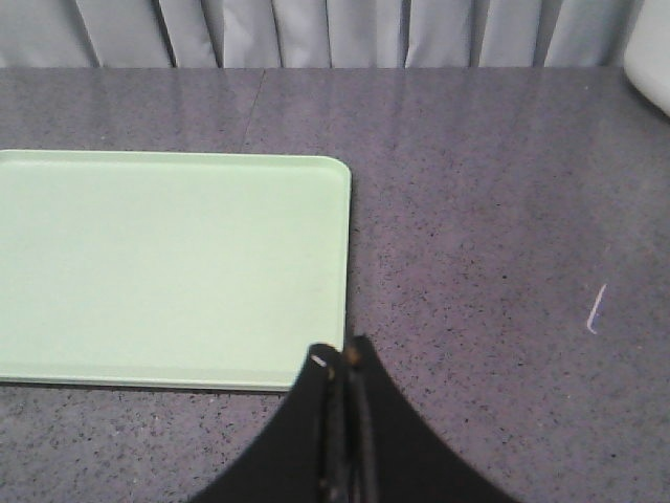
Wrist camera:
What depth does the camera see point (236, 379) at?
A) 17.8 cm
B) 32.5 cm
B) 32.5 cm
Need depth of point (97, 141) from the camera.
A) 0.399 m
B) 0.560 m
B) 0.560 m
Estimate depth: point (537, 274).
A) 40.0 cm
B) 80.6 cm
A) 40.0 cm
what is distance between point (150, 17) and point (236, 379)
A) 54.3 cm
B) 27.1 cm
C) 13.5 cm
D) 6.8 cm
A) 54.3 cm
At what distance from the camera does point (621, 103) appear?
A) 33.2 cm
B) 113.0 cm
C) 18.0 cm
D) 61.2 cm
D) 61.2 cm
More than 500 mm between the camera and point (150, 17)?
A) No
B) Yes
B) Yes
